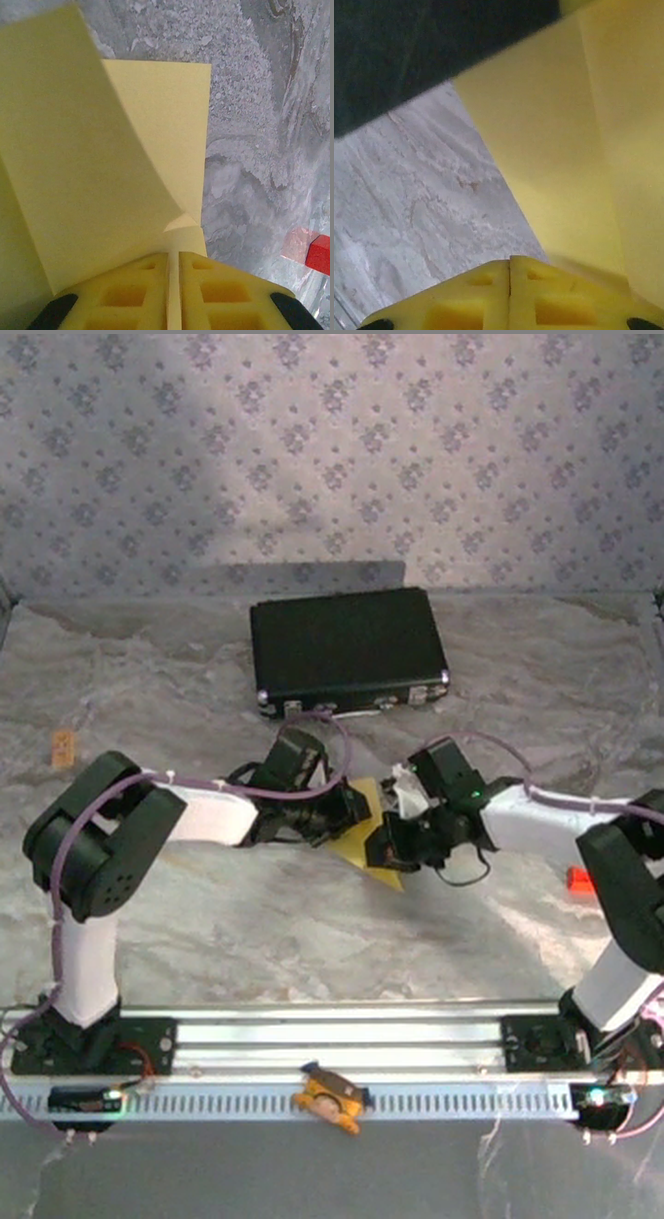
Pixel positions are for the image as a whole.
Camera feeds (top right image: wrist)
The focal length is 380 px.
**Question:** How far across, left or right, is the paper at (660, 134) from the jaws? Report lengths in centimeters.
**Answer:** 3.5 centimeters to the right

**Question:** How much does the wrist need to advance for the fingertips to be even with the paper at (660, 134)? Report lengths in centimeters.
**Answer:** 1.0 centimeters

